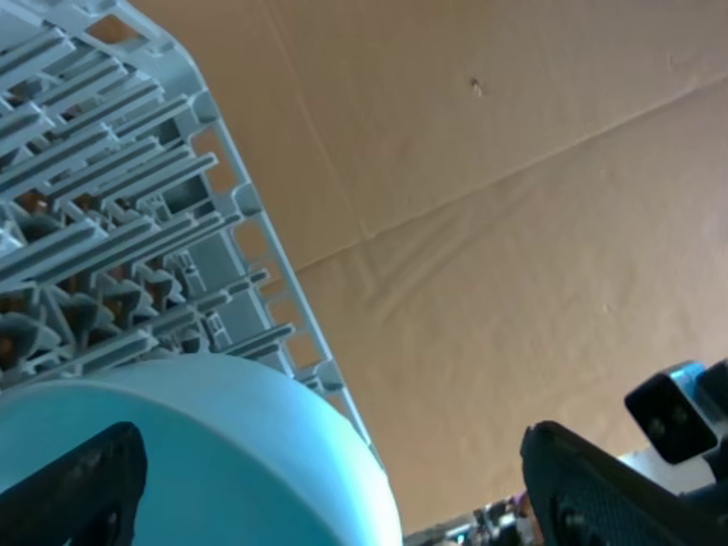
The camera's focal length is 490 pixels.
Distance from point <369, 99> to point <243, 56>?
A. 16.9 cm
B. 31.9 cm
A. 16.9 cm
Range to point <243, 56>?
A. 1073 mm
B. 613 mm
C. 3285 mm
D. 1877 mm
B. 613 mm
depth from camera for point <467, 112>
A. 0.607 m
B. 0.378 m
A. 0.607 m
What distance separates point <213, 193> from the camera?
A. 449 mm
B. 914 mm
A. 449 mm
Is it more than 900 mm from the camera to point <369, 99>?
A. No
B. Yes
A. No
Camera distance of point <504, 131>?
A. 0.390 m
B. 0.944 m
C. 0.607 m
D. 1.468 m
C. 0.607 m
